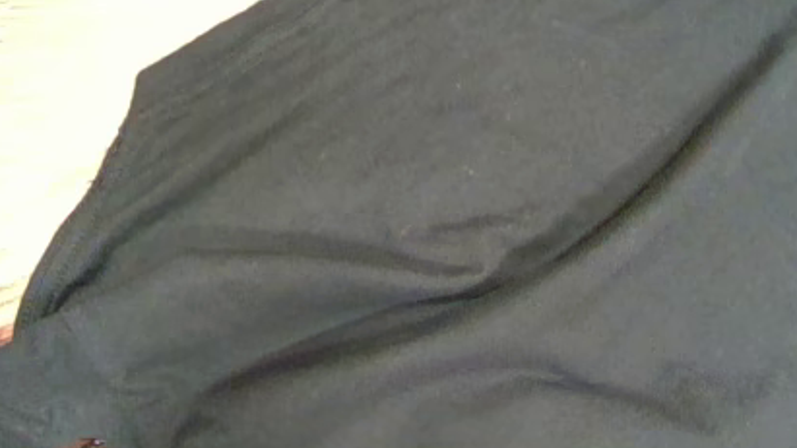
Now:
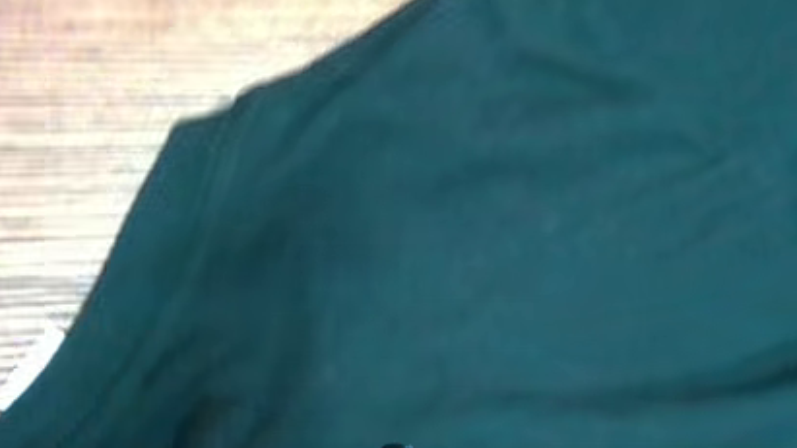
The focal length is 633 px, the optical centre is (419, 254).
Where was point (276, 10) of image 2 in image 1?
out of view
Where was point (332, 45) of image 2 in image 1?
out of view
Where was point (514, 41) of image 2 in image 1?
out of view
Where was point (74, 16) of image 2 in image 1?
out of view
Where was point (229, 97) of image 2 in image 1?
out of view
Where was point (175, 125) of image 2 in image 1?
out of view
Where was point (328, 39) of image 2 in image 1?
out of view
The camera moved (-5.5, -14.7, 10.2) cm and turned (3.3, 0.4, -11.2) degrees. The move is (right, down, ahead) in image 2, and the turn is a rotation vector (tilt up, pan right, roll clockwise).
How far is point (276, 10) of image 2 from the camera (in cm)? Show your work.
Same point in image 1: out of view, so can't triangulate
Depth ≈ 22.6 cm
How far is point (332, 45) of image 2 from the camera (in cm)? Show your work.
Same point in image 1: out of view, so can't triangulate
Depth ≈ 22.8 cm
